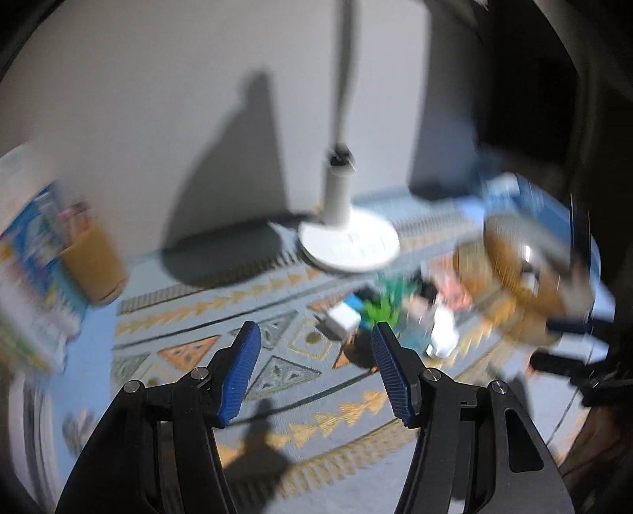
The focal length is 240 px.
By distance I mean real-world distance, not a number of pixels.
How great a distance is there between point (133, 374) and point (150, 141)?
1.025 feet

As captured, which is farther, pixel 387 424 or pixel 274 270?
pixel 274 270

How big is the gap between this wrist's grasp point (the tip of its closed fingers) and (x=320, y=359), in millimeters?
136

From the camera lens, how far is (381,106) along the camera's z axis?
351 millimetres

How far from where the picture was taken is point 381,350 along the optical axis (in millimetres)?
101

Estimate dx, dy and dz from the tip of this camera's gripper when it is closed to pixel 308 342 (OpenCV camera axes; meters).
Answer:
(-0.006, 0.054, 0.133)

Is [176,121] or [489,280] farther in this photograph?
[489,280]

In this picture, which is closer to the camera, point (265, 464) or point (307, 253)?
point (265, 464)

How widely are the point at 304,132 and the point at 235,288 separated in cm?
25.9

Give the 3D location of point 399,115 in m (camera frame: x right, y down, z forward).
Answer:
(0.160, -0.278, 0.373)

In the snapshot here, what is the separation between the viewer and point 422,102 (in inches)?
14.34

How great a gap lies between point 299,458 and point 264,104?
430 millimetres

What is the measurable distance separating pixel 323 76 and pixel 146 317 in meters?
0.437

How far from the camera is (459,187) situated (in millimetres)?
565

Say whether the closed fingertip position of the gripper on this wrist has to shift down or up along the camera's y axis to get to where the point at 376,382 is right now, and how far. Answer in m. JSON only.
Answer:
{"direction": "down", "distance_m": 0.089}

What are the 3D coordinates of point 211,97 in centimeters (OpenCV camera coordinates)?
(-14.2, -23.0, 25.5)

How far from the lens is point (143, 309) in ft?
0.937

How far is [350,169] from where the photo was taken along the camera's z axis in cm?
33.1

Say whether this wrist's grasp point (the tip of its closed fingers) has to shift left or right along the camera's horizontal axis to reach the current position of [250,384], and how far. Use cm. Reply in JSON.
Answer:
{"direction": "left", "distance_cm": 6.6}

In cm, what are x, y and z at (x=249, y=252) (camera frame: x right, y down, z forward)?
(-10.1, -1.9, 37.3)

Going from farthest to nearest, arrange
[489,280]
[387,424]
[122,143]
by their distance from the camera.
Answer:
1. [489,280]
2. [122,143]
3. [387,424]

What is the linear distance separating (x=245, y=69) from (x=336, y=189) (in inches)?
8.90

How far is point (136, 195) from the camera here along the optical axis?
293 mm

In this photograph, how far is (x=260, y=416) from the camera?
0.655 feet

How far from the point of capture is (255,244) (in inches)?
15.24

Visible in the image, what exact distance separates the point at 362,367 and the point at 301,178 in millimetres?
311

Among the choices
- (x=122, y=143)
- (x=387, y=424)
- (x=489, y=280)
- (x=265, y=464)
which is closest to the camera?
(x=265, y=464)
